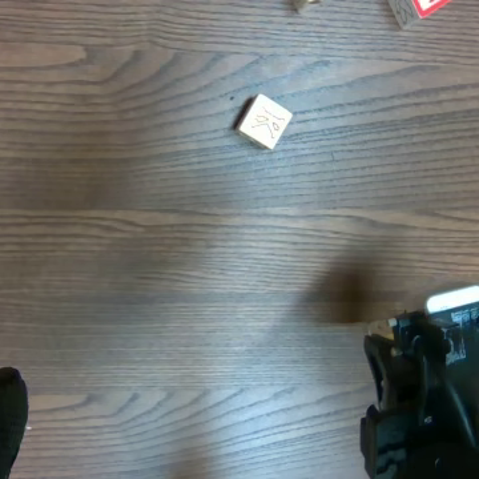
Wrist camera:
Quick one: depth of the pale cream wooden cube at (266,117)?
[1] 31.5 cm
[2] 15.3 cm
[1]
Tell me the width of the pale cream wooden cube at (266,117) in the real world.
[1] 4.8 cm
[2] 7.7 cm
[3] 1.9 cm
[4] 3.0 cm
[4]
